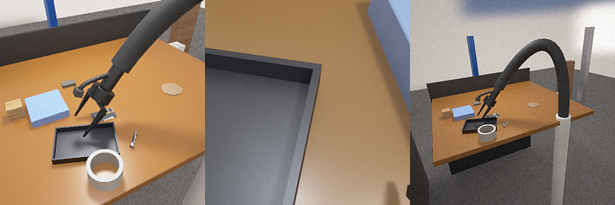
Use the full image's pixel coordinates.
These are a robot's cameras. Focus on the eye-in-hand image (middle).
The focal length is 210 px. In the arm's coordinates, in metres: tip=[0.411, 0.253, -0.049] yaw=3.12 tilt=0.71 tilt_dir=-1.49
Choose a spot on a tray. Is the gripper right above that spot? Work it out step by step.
Tray: at (226, 125)
Spot straight below the gripper: (302, 193)
Error right in the picture ≈ -0.051 m
Error up in the picture ≈ 0.045 m
Picture right, in the arm's axes = (cos(yaw), sin(yaw)) = (cos(3.12), sin(3.12)) = (-1.000, 0.022)
Picture up, in the arm's axes = (-sin(yaw), cos(yaw)) = (-0.022, -1.000)
Move = error right × picture right + error up × picture up = -0.051 × (-1.000, 0.022) + 0.045 × (-0.022, -1.000) = (0.050, -0.046) m
Goal = tip + move = (0.411, 0.253) + (0.050, -0.046) = (0.461, 0.207) m
Distance to move = √(0.050² + (-0.046)²) = 0.068 m
Lined up (within 0.02 m)? 0.068 ≥ 0.02, so no
